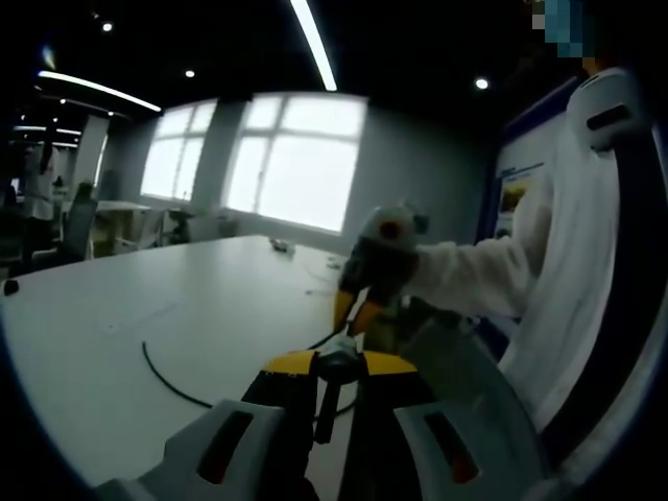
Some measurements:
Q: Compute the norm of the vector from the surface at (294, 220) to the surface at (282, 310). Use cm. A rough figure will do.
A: About 200 centimetres.
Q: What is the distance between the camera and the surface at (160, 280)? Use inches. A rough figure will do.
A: About 26 inches.
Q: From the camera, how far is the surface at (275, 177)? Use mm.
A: About 2578 millimetres.
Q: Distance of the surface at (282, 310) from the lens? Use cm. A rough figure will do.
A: About 74 centimetres.
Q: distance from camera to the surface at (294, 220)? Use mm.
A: About 2629 millimetres.
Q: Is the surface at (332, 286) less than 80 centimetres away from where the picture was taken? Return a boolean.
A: False
